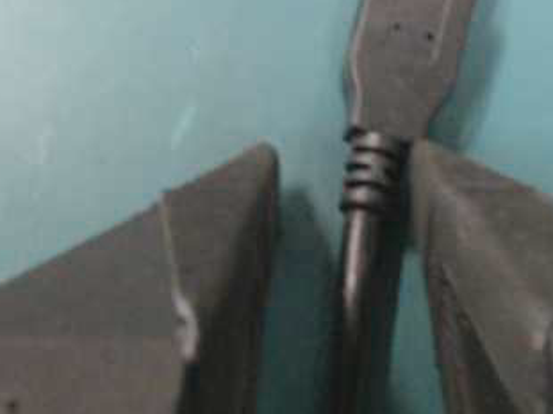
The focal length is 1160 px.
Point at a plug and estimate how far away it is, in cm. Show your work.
Pixel: (412, 38)
Endpoints: (360, 10), (464, 34)
Size in the image = sqrt((464 - 360)**2 + (34 - 10)**2) = 107 px
True size ~ 1.2 cm
Distance from the camera = focal length * true size / size in the image = 1160 * 1.2 / 107 = 13.0 cm
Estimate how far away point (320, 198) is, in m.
0.139
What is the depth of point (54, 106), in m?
0.142
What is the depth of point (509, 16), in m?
0.145
